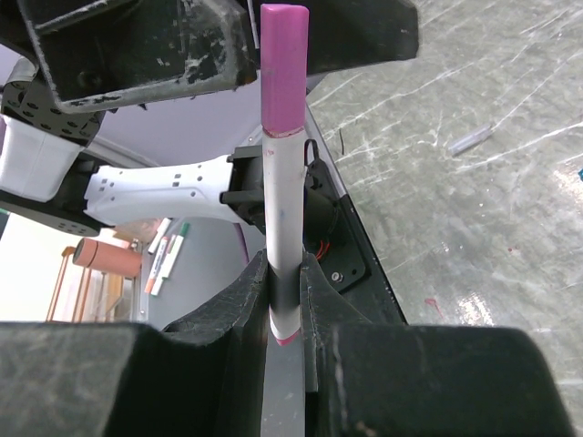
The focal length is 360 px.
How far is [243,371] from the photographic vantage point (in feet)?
0.24

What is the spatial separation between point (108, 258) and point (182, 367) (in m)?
0.85

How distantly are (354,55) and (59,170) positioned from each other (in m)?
0.33

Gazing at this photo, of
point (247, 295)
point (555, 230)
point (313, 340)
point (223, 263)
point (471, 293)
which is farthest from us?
point (223, 263)

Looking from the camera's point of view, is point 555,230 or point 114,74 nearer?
point 114,74

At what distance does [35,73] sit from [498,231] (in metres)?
0.37

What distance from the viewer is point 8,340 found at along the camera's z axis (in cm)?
3.4

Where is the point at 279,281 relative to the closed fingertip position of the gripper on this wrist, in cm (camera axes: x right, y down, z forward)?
(-0.2, 0.5, -2.1)

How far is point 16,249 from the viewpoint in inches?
80.14

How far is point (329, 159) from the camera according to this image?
0.51 m

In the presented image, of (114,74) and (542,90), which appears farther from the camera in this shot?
(542,90)

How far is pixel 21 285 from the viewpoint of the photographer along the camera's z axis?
1.94m

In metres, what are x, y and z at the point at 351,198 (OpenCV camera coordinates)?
(0.067, -0.022, 0.455)

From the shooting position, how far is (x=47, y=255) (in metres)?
2.10

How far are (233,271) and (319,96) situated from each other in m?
0.32

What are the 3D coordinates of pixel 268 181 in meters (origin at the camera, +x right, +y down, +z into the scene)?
(-0.009, -0.011, 0.108)

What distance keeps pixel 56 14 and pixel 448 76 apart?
1.358 feet

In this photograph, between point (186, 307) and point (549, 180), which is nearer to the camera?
point (549, 180)

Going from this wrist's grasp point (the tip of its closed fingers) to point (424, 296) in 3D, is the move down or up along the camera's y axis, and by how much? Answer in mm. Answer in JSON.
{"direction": "down", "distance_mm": 58}

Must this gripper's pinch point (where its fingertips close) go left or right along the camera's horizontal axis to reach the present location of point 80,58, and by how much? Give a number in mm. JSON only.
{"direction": "left", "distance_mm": 57}

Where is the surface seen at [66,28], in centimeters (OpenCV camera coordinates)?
(-6.4, -5.2, 9.8)

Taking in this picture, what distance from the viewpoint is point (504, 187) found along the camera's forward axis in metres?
0.33

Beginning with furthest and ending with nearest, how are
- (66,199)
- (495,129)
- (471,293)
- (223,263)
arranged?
(223,263)
(66,199)
(495,129)
(471,293)

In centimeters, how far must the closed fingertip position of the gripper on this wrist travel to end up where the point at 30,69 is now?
20.8

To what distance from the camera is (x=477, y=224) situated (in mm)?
332

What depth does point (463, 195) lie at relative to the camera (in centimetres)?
35.2

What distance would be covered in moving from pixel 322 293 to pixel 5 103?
0.26 meters
